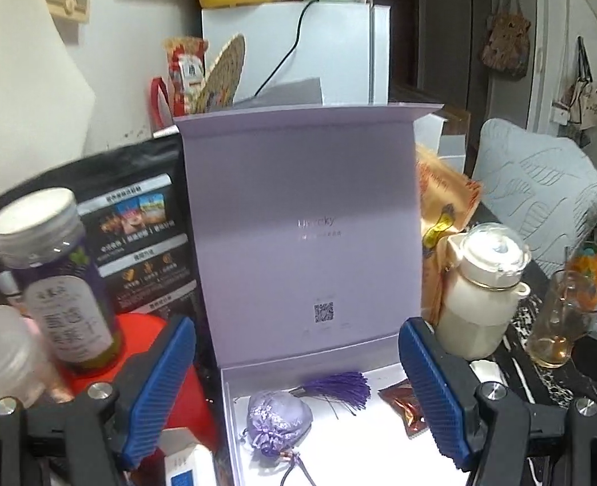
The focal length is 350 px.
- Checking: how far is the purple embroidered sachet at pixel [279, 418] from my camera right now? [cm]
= 30.6
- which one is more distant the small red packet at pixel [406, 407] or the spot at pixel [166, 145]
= small red packet at pixel [406, 407]
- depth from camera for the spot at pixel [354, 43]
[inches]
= 32.4
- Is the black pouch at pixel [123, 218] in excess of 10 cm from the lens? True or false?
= True
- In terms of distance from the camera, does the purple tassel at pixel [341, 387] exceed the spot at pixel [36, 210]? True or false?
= True
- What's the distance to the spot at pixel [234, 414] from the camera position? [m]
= 0.335
